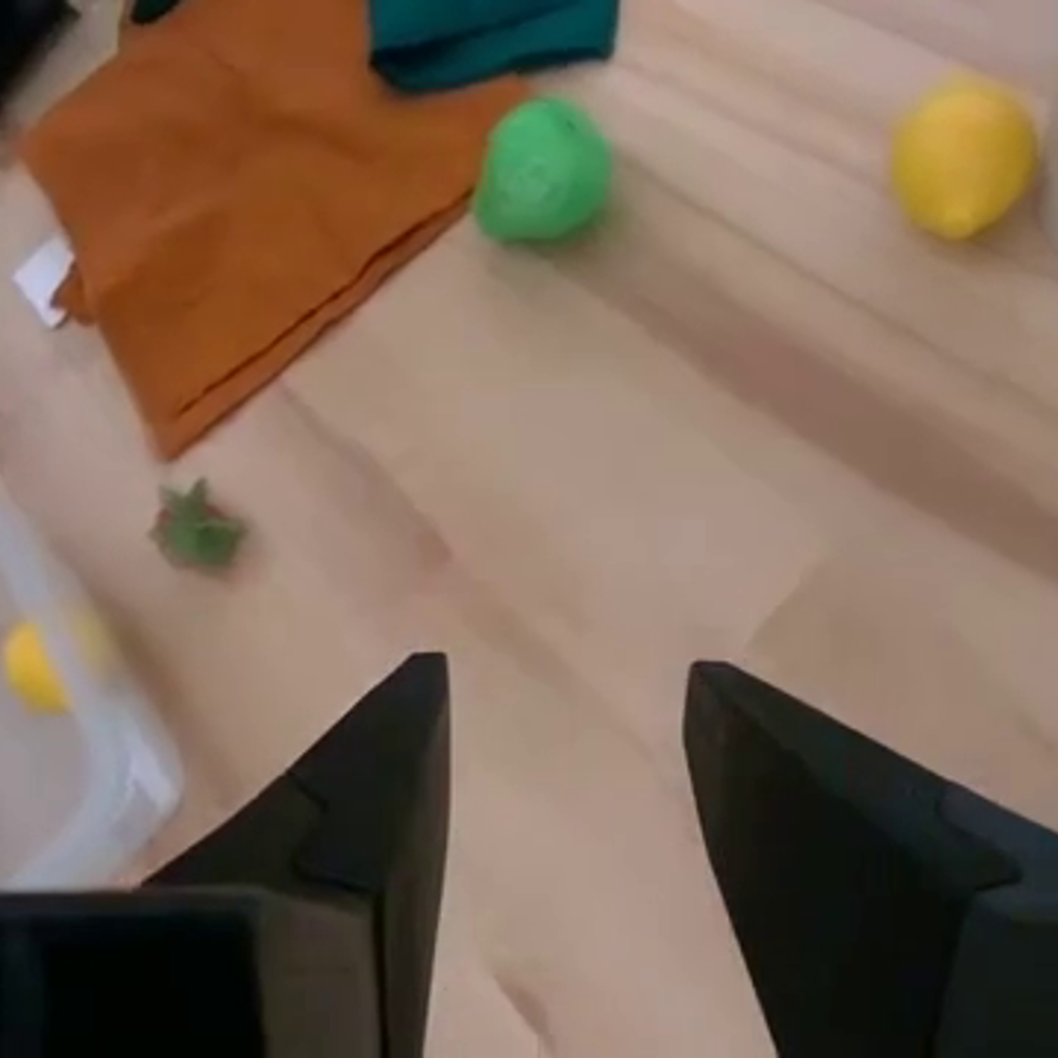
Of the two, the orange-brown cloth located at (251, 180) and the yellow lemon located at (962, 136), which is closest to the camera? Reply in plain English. Of the orange-brown cloth located at (251, 180) and the yellow lemon located at (962, 136), the camera is closer to the yellow lemon.
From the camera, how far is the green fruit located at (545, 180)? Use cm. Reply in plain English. From where the picture was taken, the green fruit located at (545, 180) is about 35.8 cm away.
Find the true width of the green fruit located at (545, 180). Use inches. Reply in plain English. The estimated width of the green fruit located at (545, 180) is 1.9 in.
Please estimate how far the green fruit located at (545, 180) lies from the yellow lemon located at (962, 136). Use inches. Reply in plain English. Going straight from the green fruit located at (545, 180) to the yellow lemon located at (962, 136) covers 5.5 in.
